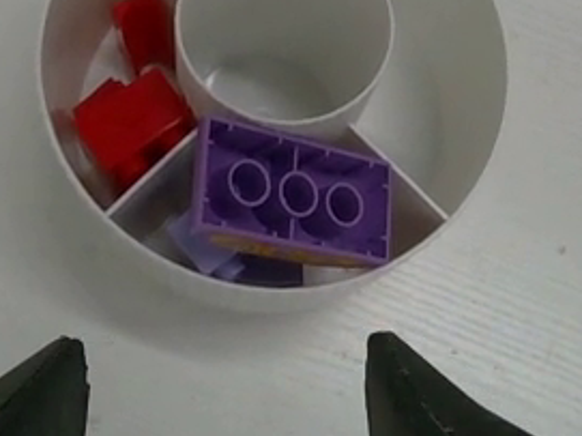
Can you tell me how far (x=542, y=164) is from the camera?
0.368 metres

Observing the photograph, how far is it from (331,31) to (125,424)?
0.168m

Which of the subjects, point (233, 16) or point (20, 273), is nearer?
point (233, 16)

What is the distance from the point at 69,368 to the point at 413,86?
230mm

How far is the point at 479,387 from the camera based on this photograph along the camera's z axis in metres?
0.344

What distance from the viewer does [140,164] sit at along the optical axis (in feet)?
0.842

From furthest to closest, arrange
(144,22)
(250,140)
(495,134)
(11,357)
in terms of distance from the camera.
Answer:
(11,357), (144,22), (495,134), (250,140)

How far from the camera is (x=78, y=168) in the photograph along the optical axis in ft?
0.847

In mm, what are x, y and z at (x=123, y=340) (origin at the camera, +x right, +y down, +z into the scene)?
(-66, 49, 333)

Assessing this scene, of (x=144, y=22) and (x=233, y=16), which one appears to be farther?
(x=144, y=22)

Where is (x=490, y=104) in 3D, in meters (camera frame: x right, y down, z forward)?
(0.064, -0.036, 0.275)

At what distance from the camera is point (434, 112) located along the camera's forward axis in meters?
0.319

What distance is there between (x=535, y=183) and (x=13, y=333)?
0.736 feet

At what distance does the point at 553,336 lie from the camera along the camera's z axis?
0.352 metres

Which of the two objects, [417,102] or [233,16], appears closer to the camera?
[233,16]

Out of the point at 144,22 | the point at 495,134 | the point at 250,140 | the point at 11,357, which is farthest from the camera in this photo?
the point at 11,357

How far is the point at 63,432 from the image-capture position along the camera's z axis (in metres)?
0.125

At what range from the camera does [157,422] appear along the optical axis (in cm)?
32.7

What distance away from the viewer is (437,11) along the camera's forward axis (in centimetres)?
29.9

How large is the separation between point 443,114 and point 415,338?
0.306ft

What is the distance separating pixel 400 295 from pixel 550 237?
0.070 metres

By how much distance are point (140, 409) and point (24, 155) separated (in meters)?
0.114

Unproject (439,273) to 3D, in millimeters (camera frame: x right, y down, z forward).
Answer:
(61, 23, 352)
